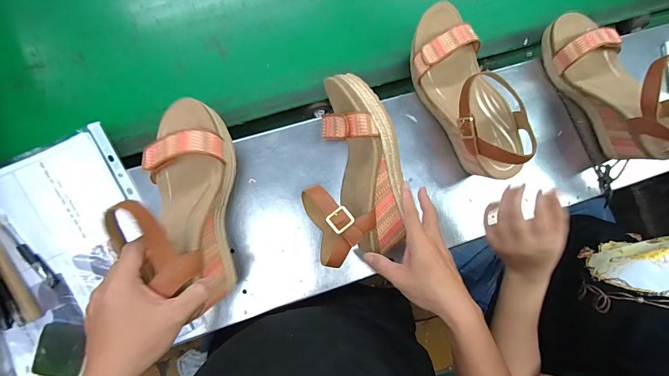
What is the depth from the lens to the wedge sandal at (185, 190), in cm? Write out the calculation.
Edge pixels: (195, 99), (195, 315)
Actual size across the line of sight ≈ 23.8 cm
Size in the image = 315 - 99 = 216 px
Focal length ≈ 340 px
Distance from the camera = focal length × actual size / size in the image = 340 × 23.8 / 216 = 37.5 cm
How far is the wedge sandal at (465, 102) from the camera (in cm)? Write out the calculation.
Edge pixels: (421, 17), (518, 173)
Actual size across the line of sight ≈ 25.5 cm
Size in the image = √((518 - 421)² + (173 - 17)²) = 184 px
Distance from the camera = focal length × actual size / size in the image = 340 × 25.5 / 184 = 47.1 cm
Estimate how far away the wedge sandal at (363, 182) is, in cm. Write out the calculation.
Edge pixels: (333, 75), (363, 253)
Actual size across the line of sight ≈ 24.2 cm
Size in the image = √((363 - 333)² + (253 - 75)²) = 181 px
Distance from the camera = focal length × actual size / size in the image = 340 × 24.2 / 181 = 45.5 cm
